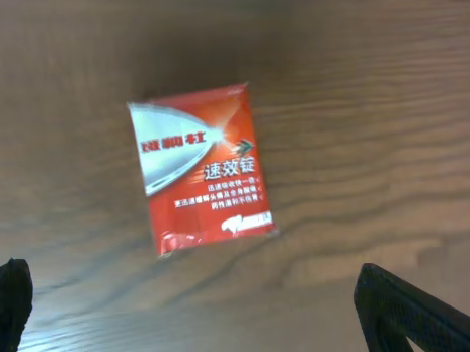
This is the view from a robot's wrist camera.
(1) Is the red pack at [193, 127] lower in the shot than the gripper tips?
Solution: no
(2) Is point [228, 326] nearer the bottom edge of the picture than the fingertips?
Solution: yes
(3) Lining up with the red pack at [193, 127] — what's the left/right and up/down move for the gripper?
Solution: right: 0.0 cm, up: 1.5 cm
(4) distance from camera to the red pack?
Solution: around 18.4 cm
